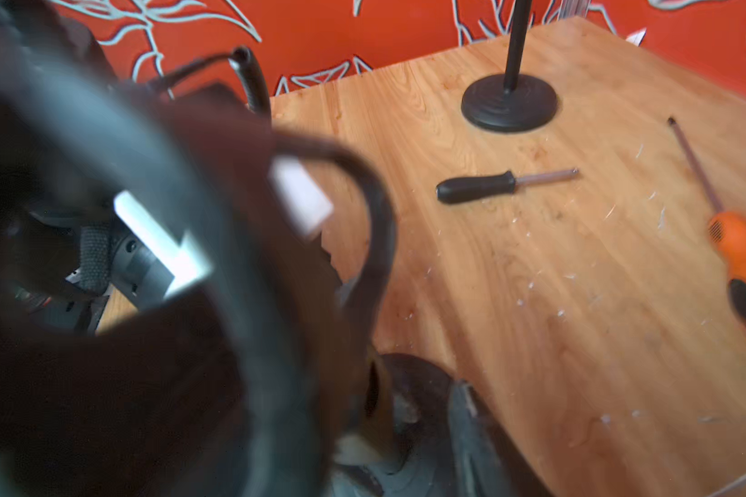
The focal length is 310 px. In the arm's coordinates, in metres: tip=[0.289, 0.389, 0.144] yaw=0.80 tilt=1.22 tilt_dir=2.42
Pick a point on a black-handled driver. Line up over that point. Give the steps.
Black-handled driver: at (460, 189)
Spot straight below the gripper: (385, 399)
Offset right in the picture: about 0.062 m
Offset up in the picture: about 0.203 m
Picture right, in the arm's axes = (cos(yaw), sin(yaw)) = (cos(0.80), sin(0.80)) = (0.697, 0.717)
Picture up, in the arm's axes = (-sin(yaw), cos(yaw)) = (-0.717, 0.697)
Move = offset right * picture right + offset up * picture up = 0.062 * (0.697, 0.717) + 0.203 * (-0.717, 0.697) = (-0.102, 0.186) m
New position = tip + move = (0.289, 0.389) + (-0.102, 0.186) = (0.187, 0.575) m
Length of the move = sqrt((-0.102)^2 + 0.186^2) = 0.212 m
Lined up before the move (within 0.02 m)? 0.212 >= 0.02, so no
